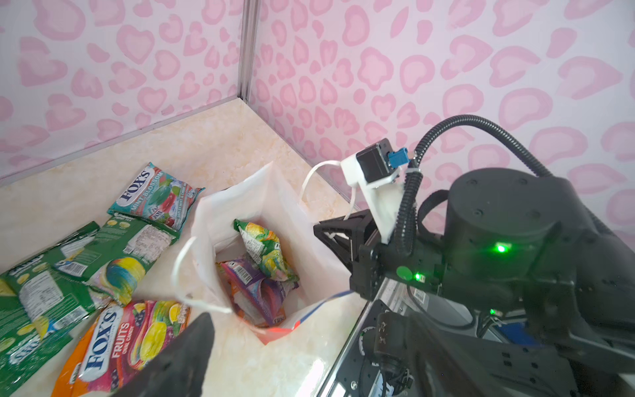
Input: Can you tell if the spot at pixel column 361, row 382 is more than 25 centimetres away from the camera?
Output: yes
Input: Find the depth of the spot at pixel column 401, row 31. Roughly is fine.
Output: about 46 centimetres
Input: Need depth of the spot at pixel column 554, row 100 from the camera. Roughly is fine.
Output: about 38 centimetres
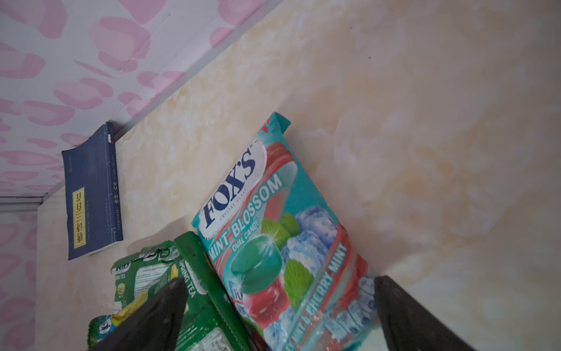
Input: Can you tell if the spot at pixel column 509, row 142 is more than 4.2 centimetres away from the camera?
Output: yes
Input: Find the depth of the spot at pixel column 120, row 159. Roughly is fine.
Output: about 31 centimetres
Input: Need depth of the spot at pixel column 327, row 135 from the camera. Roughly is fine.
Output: about 15 centimetres
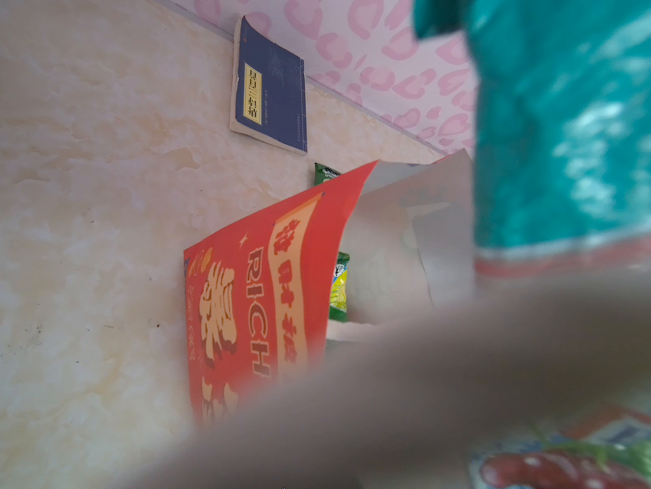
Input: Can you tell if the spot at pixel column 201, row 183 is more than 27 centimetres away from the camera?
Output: yes
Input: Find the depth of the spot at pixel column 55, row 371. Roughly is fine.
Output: about 23 centimetres
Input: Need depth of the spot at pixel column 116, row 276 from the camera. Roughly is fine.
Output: about 28 centimetres
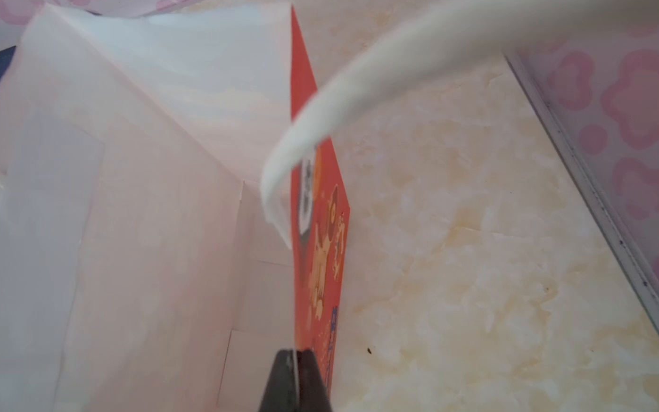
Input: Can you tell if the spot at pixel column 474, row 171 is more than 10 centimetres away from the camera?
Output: yes
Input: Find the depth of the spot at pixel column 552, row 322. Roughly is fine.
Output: about 33 centimetres
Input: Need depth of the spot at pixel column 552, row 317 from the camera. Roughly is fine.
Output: about 33 centimetres
